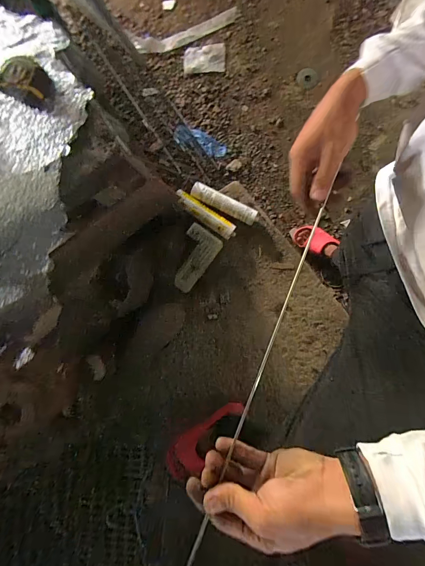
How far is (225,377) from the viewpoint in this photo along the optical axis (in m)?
0.976

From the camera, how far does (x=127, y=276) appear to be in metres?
0.917

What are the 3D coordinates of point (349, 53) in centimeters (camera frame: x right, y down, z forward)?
(65.8, -110.4, 129.0)

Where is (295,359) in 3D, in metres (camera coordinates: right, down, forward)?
(0.247, 0.216, 0.952)

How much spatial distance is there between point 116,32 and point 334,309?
1486mm

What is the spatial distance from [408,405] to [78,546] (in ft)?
3.034

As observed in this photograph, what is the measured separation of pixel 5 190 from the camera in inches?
18.96

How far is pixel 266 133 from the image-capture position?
1336 millimetres

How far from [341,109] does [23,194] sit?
0.482 metres

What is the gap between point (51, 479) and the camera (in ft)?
3.078

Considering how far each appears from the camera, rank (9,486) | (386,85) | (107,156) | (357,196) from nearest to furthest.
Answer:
1. (386,85)
2. (107,156)
3. (9,486)
4. (357,196)

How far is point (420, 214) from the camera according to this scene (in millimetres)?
356

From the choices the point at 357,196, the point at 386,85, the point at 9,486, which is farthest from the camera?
the point at 357,196

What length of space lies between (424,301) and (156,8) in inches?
70.90

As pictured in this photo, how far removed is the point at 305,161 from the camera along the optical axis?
0.354 m

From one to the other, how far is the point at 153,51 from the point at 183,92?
10.24 inches

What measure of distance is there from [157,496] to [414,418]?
86.6 centimetres

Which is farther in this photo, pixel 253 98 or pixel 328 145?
pixel 253 98

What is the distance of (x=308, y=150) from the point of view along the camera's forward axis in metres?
0.350

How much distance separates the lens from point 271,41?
51.47 inches

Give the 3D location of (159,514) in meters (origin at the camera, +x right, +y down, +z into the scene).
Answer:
(-0.149, 0.646, 1.001)

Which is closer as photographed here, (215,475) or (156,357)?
(215,475)

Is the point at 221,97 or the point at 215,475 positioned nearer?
the point at 215,475
